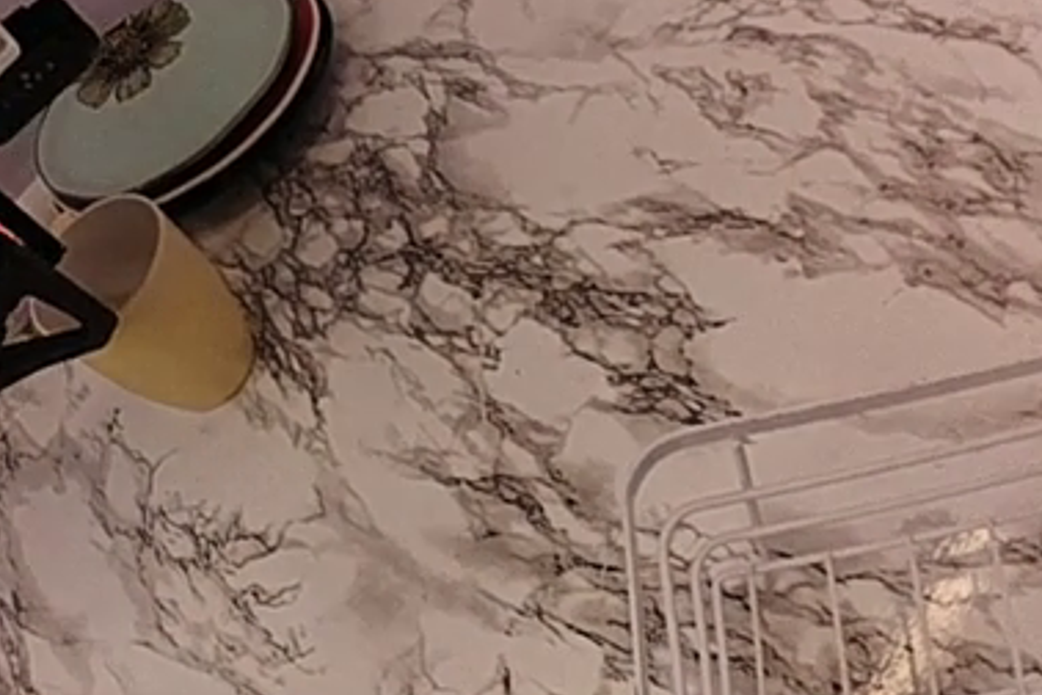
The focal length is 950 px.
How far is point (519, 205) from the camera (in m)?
0.476
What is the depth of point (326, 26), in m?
0.574
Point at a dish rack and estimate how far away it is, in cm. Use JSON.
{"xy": [1032, 561], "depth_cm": 28.9}
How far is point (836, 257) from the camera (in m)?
0.386
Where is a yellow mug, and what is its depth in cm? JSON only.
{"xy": [180, 348], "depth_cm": 44.2}
